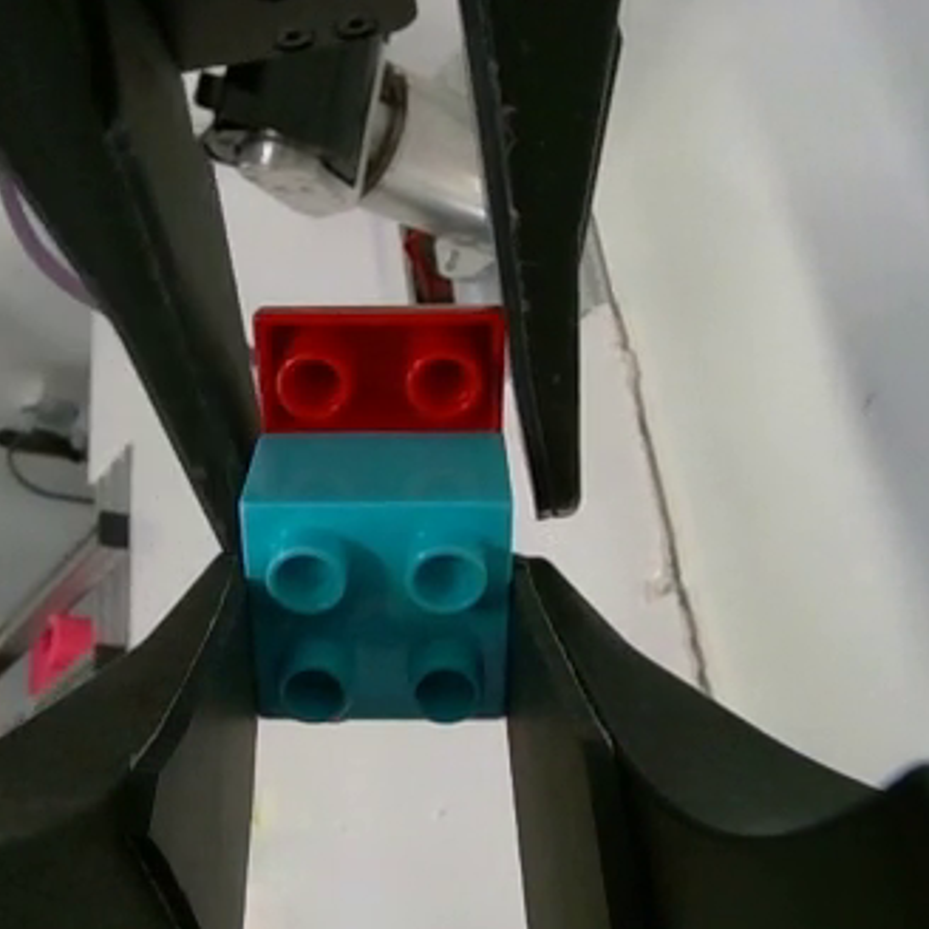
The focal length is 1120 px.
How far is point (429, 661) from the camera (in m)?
0.131
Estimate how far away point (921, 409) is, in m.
0.341
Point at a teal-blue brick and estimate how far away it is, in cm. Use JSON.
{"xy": [375, 533], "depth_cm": 12.8}
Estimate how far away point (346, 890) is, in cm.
52.8
